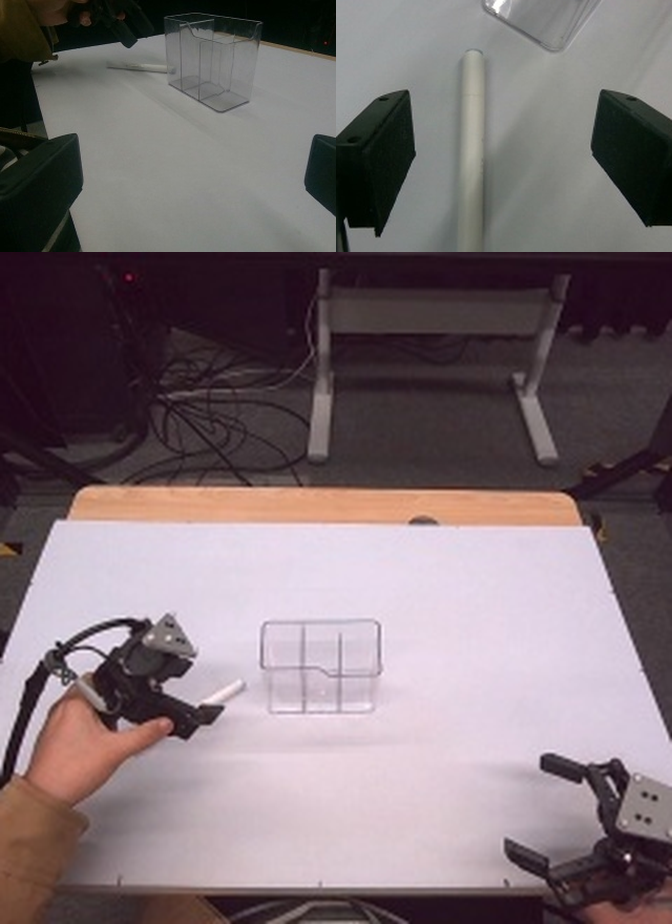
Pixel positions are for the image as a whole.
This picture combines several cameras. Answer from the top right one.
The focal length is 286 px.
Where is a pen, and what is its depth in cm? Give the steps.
Position in the image: (471, 162)
Opposite edges: (459, 164), (483, 165)
Span in pixels = √((483 - 459)² + (165 - 164)²) = 24 px
True span ≈ 1.3 cm
Depth = focal length × true span / span in pixels = 286 × 1.3 / 24 = 15.5 cm
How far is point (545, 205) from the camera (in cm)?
15.6
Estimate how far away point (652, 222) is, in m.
0.080
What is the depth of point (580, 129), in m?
0.166
